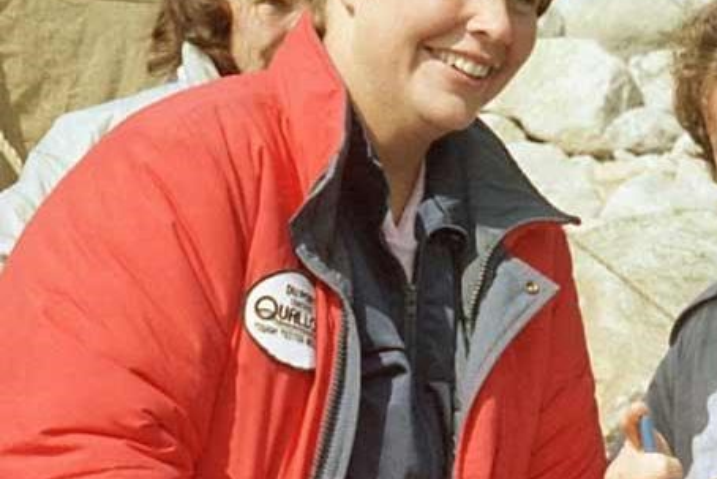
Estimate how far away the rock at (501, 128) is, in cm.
1040.6
